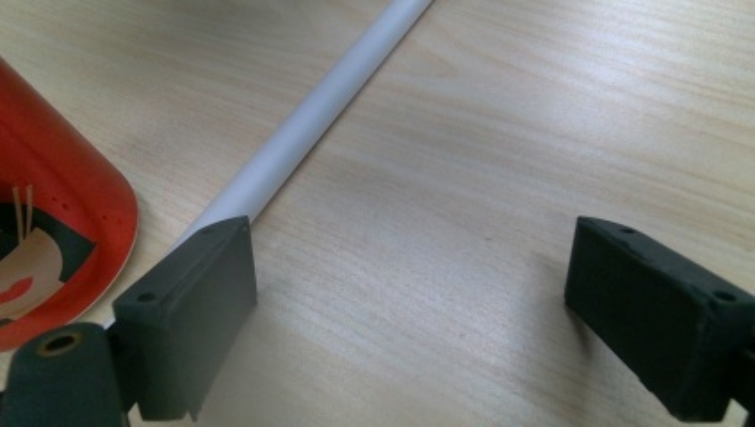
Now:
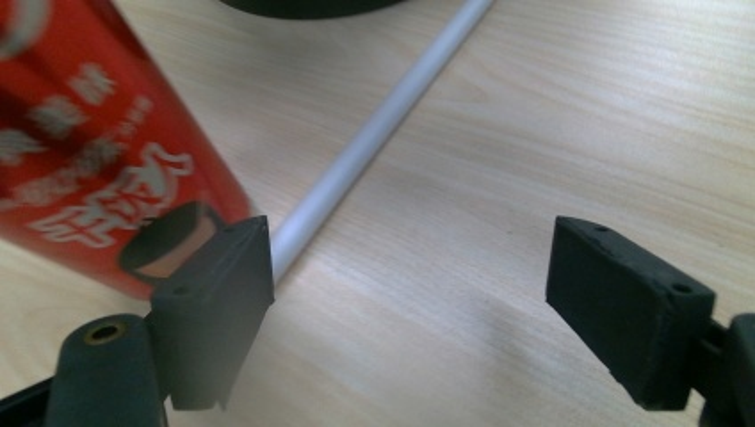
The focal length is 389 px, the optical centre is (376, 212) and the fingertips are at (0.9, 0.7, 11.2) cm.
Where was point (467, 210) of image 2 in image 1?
[433, 211]
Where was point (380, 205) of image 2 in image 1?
[319, 206]
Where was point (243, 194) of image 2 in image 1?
[129, 194]
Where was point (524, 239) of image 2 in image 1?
[507, 247]
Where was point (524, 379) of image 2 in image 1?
out of view
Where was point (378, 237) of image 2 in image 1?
[315, 249]
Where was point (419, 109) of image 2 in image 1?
[374, 85]
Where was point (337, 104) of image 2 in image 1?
[268, 78]
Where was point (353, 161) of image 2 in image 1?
[287, 149]
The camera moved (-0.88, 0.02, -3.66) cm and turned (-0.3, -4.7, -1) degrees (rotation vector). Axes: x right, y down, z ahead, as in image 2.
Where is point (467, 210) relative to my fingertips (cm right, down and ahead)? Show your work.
Match in image 1: (433, 211)
Lens distortion: small
Corrected for the turn = (433, 211) rotated by (0.3, 4.7, 1) degrees = (466, 210)
Parallax in x = 466 - 467 = -1 px, too small to triangulate
Depth by eye ≈ 15.0 cm
Right of the camera = (x - centre x) * depth / focal length = (467 - 376) * 15.0 / 389 = 3.5 cm
Down from the camera = (y - centre y) * depth / focal length = (210 - 212) * 15.0 / 389 = -0.1 cm
Offset = (right, down, depth) - fingertips = (3.5, -0.1, 15.0) - (0.9, 0.7, 11.2) = (2.6, -0.8, 3.8) cm
Between the fingers? no
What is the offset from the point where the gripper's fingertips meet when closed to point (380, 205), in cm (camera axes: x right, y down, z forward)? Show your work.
Match in image 1: (319, 206)
Lens distortion: small
Corrected for the turn = (319, 206) rotated by (0.3, 4.7, 1) degrees = (351, 203)
Parallax in x = 351 - 380 = -29 px
Pixels from centre = 351 - 376 = -25 px
Depth = (focal length * move right - pixels from centre * move ahead) / parallax = (389 * (-0.88) - (-25) * (-3.66)) / (-29) = (-342.32 - 91.5) / (-29) = -433.82 / (-29) = 15.0 cm
Right of the camera = (x - centre x) * depth / focal length = (380 - 376) * 15.0 / 389 = 0.2 cm
Down from the camera = (y - centre y) * depth / focal length = (205 - 212) * 15.0 / 389 = -0.3 cm
Offset = (right, down, depth) - fingertips = (0.2, -0.3, 15.0) - (0.9, 0.7, 11.2) = (-0.7, -1.0, 3.8) cm
Between the fingers? no
